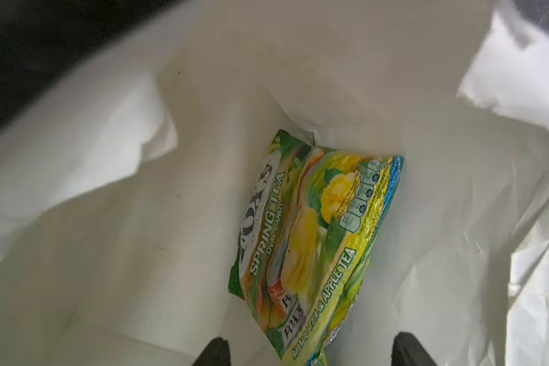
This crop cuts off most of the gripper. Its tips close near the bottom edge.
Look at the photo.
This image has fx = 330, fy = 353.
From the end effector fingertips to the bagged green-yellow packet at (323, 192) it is 0.10 m.
